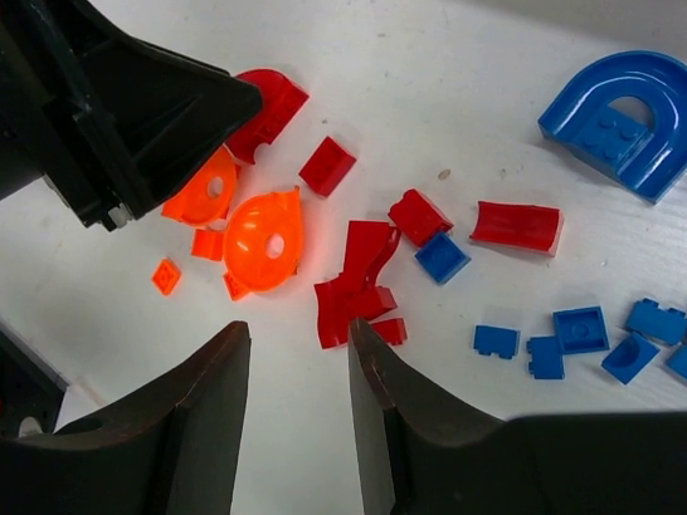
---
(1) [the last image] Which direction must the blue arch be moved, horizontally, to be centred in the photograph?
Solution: left
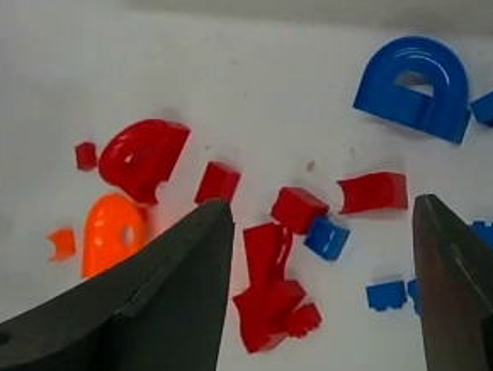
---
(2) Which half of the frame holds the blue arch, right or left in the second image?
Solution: right
